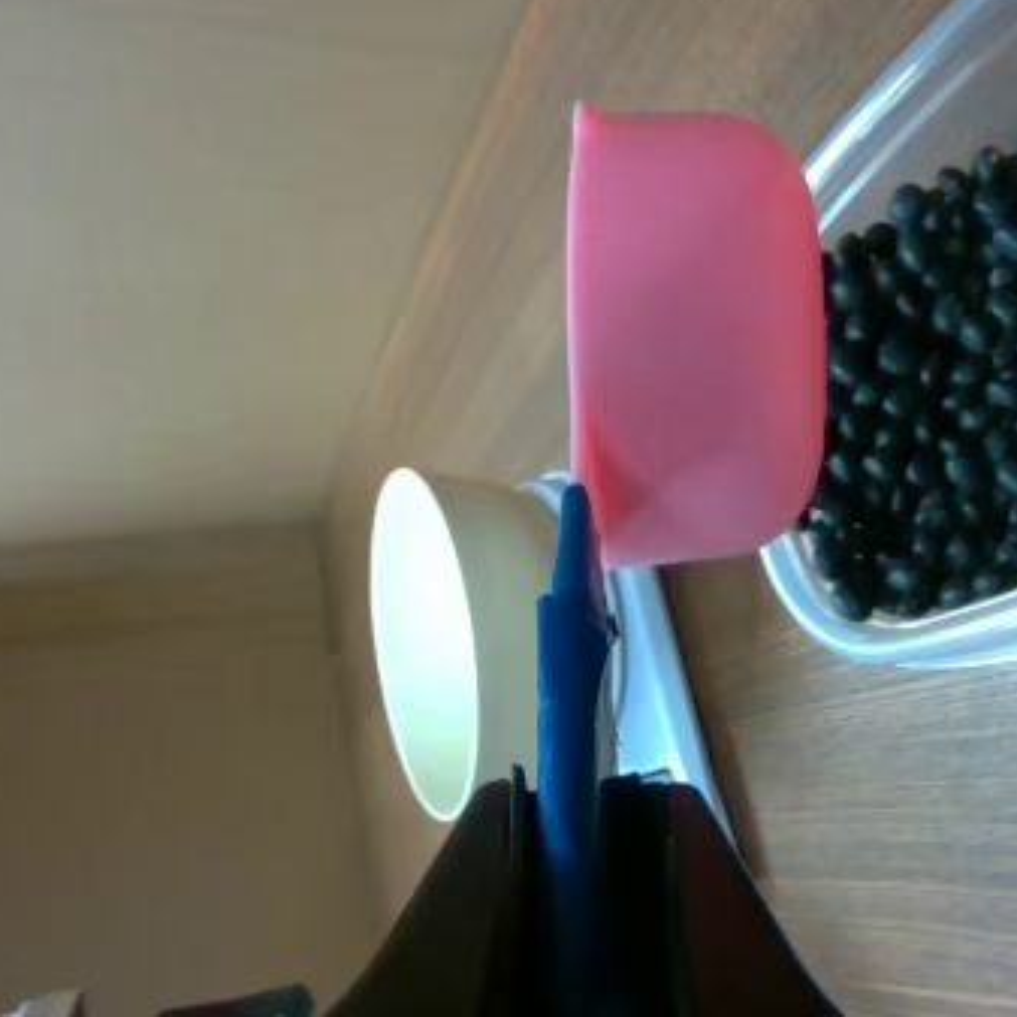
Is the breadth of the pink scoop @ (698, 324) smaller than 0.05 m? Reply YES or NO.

YES

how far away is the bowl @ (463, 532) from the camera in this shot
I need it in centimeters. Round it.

It's 41 cm away.

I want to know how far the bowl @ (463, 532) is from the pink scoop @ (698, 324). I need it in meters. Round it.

Estimated: 0.30 m.

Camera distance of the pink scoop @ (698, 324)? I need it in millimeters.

About 127 mm.

